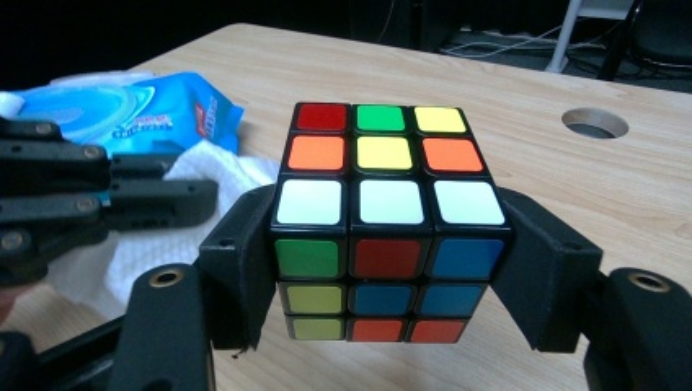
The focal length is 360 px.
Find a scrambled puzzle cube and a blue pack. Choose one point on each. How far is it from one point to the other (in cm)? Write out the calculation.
Scrambled puzzle cube: pixel (390, 230), depth ≈ 7.5 cm
Blue pack: pixel (150, 116), depth ≈ 24.6 cm
Offset in the image plane ≈ 15.8 cm
Depth offset = 24.6 - 7.5 = 17.1 cm
Total distance = √(offset in the image plane² + depth offset²) = √(15.8² + 17.1²) = 23.3 cm
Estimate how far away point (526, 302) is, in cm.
7.6
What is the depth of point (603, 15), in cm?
138.6
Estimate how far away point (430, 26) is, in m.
1.539
